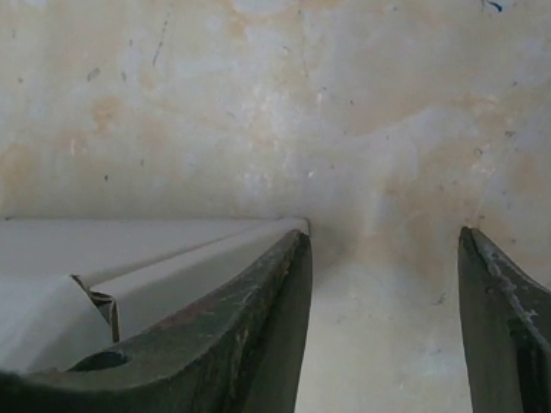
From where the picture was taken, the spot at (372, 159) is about 7 inches away.
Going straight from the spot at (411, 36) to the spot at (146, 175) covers 4 inches.
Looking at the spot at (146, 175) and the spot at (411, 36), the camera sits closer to the spot at (411, 36).
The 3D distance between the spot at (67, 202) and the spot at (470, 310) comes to 7 inches.
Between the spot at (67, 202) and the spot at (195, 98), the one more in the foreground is the spot at (195, 98).
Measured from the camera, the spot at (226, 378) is 3 inches away.
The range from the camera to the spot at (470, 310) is 5 inches.
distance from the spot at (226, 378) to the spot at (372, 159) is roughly 4 inches
